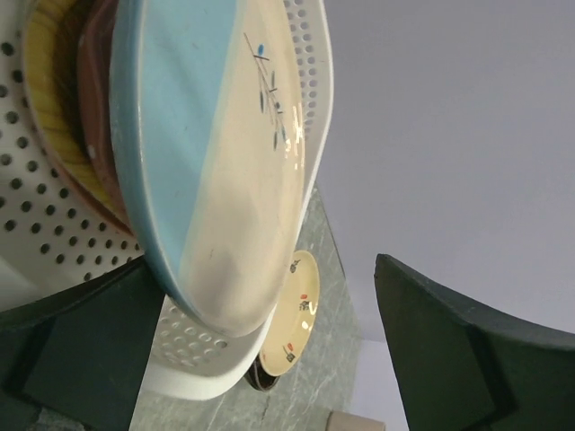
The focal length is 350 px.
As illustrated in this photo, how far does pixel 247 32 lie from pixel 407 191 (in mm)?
459

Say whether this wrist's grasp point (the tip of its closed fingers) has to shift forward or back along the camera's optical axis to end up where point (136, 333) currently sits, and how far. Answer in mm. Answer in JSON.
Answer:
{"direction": "back", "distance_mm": 34}

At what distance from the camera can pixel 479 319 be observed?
0.08 m

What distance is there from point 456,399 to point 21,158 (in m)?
0.21

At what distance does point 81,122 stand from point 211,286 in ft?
0.32

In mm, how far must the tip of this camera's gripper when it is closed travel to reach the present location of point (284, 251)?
107

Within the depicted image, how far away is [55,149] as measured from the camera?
15.6 cm

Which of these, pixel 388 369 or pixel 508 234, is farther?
pixel 388 369

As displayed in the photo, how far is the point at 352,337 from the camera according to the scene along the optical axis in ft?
3.16

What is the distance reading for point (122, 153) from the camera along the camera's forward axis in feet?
0.33

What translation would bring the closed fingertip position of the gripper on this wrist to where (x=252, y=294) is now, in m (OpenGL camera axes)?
(-0.013, -0.027, -0.055)

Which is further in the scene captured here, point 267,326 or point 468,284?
point 468,284

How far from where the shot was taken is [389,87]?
44.6 cm

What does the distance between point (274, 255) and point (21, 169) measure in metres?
0.15

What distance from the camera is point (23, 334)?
6.7cm

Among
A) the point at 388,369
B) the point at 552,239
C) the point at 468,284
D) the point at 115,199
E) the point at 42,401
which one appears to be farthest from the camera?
the point at 388,369

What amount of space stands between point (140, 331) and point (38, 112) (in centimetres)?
10.5

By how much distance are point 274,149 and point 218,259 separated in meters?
0.10

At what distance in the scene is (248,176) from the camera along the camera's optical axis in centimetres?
19.3

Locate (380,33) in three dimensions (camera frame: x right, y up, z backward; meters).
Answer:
(0.107, 0.209, -0.396)

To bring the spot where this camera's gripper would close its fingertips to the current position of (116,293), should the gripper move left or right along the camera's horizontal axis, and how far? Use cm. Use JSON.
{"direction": "left", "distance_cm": 4.4}

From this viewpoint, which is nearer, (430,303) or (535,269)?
(430,303)

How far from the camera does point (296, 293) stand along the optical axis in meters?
0.47

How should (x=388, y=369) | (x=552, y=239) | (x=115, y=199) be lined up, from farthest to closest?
(x=388, y=369), (x=552, y=239), (x=115, y=199)

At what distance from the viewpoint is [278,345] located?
43.6 centimetres

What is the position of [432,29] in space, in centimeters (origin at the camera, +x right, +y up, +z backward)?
(15.8, 20.4, -37.6)

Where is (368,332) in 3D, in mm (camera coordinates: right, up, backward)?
(255, -355, -1083)
